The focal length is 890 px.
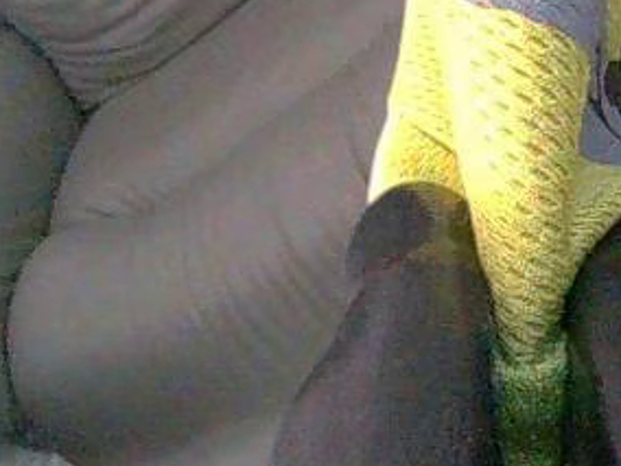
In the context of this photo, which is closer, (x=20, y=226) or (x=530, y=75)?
(x=530, y=75)

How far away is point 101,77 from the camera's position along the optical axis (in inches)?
41.58

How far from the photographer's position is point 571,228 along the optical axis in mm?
69

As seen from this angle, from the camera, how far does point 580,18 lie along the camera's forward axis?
0.070 m

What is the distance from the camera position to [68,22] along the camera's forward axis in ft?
3.392

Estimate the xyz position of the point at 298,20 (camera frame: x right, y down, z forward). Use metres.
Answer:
(-0.011, -0.212, 0.881)

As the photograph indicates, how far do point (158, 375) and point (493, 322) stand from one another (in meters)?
0.734

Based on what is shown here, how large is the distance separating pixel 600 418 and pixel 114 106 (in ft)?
3.353

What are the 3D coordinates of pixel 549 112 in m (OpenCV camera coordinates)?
(0.019, -0.009, 0.067)

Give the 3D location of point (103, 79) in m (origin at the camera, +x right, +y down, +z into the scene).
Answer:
(-0.235, -0.179, 1.057)

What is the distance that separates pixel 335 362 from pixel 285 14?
87.3 centimetres

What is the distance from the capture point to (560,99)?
2.66 inches

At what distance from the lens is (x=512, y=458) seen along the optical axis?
0.072 metres

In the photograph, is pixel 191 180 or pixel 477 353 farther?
pixel 191 180

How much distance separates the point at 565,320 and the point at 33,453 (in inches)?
33.15

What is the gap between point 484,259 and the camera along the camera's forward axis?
0.231ft

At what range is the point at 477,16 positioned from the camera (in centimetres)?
6.9

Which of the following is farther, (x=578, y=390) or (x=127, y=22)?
(x=127, y=22)

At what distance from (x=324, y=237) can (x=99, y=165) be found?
13.81 inches

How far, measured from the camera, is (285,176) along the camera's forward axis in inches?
28.80
